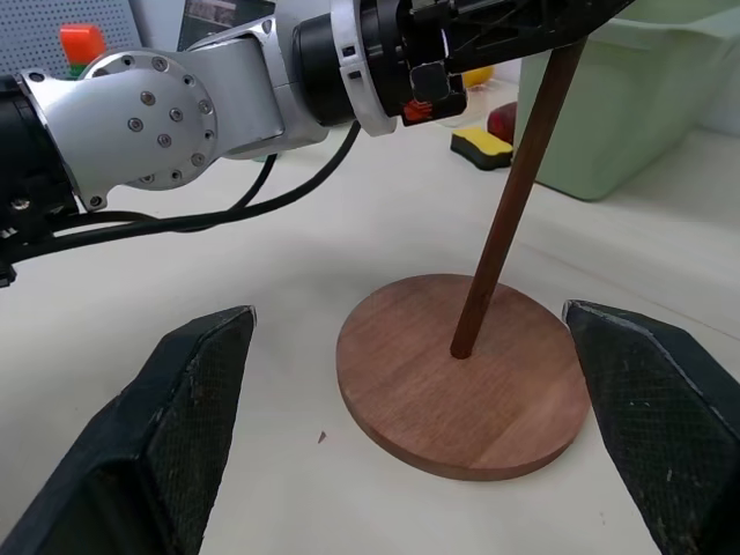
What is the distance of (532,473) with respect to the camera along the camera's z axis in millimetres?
221

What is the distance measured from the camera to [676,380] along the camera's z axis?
0.218 feet

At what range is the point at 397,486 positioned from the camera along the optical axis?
0.22m

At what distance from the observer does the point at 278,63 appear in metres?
0.21

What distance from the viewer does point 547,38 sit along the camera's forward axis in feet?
0.52

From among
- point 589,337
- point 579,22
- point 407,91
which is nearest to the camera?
point 589,337

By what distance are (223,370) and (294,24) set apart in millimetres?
182

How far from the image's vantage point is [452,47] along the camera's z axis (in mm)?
175

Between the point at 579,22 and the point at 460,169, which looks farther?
the point at 460,169

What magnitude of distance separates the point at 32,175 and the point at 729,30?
0.43 meters

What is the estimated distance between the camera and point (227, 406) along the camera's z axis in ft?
0.28

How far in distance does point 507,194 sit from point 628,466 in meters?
0.15

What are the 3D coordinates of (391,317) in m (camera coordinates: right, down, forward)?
(0.018, 0.027, 0.286)

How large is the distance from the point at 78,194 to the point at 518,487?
23.8cm

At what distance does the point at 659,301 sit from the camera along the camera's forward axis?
315 millimetres

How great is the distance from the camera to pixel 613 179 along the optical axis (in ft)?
1.31

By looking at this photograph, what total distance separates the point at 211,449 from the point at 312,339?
0.21m

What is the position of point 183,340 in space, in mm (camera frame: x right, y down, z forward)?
(-30, 11, 77)

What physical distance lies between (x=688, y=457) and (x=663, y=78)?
1.201 feet

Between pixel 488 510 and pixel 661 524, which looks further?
pixel 488 510

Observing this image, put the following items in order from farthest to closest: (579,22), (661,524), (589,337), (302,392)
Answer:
1. (302,392)
2. (579,22)
3. (589,337)
4. (661,524)

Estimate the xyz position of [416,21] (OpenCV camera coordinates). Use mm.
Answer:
(22, -101, 182)

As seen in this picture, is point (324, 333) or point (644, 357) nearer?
point (644, 357)
